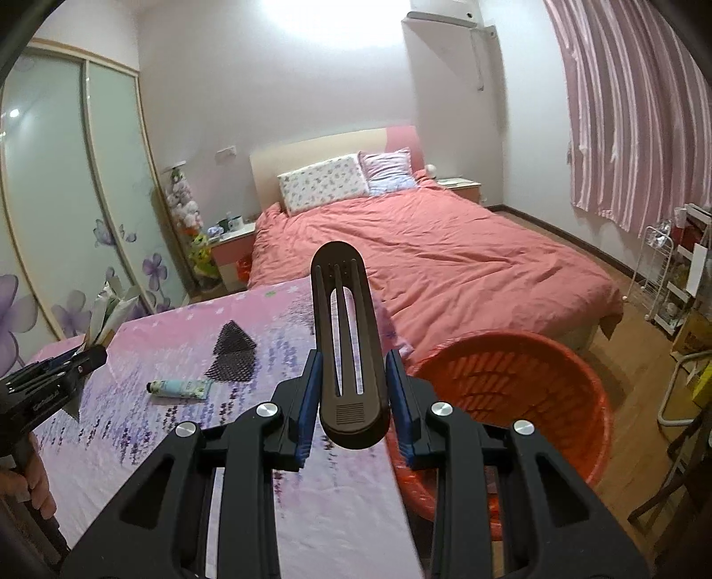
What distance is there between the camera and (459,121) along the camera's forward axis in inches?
88.69

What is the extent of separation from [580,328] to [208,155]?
2.705 meters

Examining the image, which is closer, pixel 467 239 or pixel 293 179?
pixel 467 239

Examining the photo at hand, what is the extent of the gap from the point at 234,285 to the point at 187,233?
63.9cm

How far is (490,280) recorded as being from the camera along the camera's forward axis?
87.0 centimetres

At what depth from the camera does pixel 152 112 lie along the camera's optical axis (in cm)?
153.3

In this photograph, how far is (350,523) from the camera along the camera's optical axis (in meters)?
0.170

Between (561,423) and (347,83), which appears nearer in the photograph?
(561,423)

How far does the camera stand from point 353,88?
193.2cm

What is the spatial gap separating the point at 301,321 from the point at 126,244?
1.747 metres

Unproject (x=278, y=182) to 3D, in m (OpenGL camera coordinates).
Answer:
(-0.635, 0.886, -2.091)

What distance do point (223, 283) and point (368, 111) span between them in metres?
2.005

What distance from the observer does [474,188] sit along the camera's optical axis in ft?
7.333

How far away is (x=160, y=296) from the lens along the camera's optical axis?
5.664 feet

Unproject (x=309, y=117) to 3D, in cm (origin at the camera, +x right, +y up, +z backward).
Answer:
(-39.2, 146.6, -198.3)

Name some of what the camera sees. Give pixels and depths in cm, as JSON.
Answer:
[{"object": "orange basket", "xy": [556, 382], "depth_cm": 29.6}, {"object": "small tube", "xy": [180, 389], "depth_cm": 31.2}, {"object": "bed", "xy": [445, 258], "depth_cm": 109.7}]

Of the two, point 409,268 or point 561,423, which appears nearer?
point 561,423

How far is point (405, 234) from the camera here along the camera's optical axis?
138.0cm
